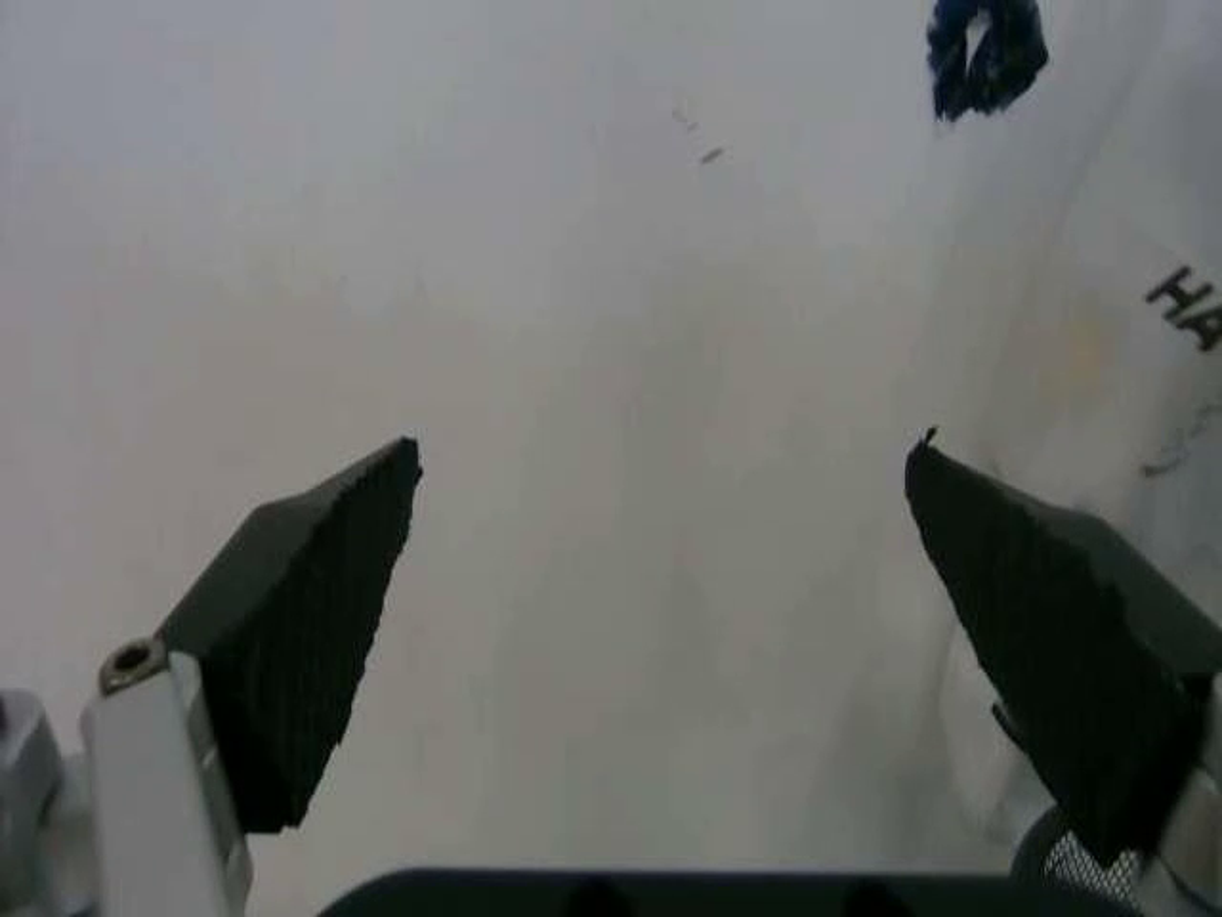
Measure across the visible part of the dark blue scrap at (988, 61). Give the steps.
Actual span ≈ 6.3 cm
Opposite edges: (928, 61), (1047, 61)
Apparent span = 1047 - 928 = 119 px
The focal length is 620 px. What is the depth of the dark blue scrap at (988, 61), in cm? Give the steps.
Depth = focal length · actual span / apparent span = 620 · 6.3 / 119 = 32.8 cm
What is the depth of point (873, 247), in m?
0.341
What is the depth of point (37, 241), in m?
0.328
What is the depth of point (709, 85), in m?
0.322
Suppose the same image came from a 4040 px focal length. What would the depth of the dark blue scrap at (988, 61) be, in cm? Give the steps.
Depth = focal length · actual span / apparent span = 4040 · 6.3 / 119 = 213.9 cm
